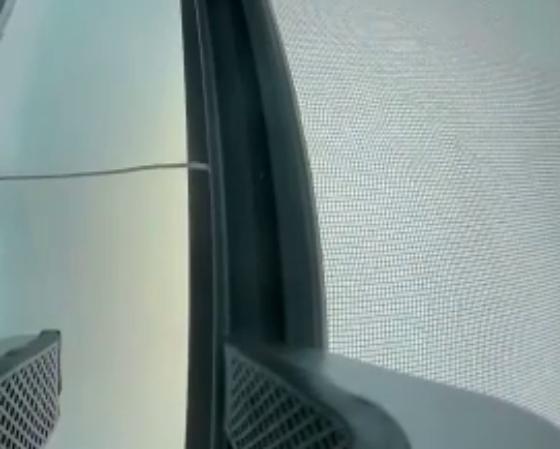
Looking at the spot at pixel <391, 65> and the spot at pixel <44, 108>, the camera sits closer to the spot at pixel <44, 108>.
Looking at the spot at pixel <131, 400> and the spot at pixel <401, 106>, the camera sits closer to the spot at pixel <131, 400>.
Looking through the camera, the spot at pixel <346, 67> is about 23.6 centimetres away.
